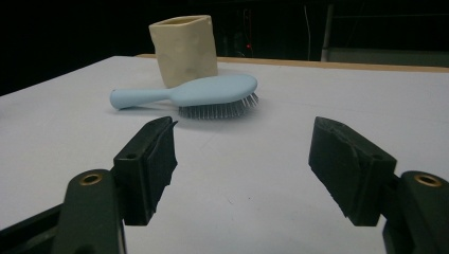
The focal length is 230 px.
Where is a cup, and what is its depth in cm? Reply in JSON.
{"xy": [181, 34], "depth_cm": 32.8}
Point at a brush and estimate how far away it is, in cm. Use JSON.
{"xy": [217, 97], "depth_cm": 26.9}
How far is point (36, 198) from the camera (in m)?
0.215
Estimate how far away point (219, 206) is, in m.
0.185
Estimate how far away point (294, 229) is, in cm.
16.3
